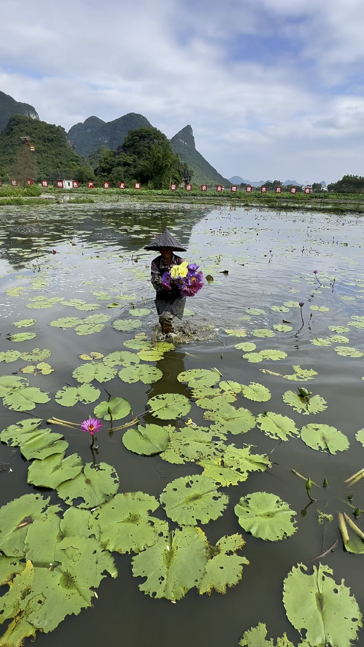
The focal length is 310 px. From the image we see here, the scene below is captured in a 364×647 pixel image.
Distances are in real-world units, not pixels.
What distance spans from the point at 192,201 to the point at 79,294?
31224mm

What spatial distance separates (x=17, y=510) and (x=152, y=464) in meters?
0.80

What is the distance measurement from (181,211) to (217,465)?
21370 mm

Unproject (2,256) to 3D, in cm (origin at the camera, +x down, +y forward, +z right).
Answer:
(-171, 800, -458)

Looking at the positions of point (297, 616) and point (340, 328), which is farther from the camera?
point (340, 328)

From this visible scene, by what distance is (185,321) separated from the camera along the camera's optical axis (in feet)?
14.4

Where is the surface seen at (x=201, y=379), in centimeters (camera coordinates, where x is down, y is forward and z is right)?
(53, 297, 18)

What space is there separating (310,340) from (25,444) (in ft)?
10.5

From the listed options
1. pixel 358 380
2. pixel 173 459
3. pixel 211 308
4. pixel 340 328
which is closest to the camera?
pixel 173 459

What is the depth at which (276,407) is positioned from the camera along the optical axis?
8.67 feet

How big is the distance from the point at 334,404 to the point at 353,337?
62.8 inches

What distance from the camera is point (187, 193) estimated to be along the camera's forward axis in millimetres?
44281

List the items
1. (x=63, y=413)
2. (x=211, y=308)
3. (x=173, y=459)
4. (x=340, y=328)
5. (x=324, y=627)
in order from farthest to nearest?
1. (x=211, y=308)
2. (x=340, y=328)
3. (x=63, y=413)
4. (x=173, y=459)
5. (x=324, y=627)

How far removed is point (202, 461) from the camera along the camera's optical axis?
2.09 meters

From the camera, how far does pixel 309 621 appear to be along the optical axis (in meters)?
1.29

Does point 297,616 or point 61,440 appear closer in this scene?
point 297,616

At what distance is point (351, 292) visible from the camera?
5668 mm

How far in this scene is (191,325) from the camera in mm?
4297

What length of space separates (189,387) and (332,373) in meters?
1.44

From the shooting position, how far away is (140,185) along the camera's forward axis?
2229 inches

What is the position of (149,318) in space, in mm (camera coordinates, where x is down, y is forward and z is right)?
(-65, 4488, -460)

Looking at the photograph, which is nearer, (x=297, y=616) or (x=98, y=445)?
(x=297, y=616)

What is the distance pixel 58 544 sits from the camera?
1546 mm
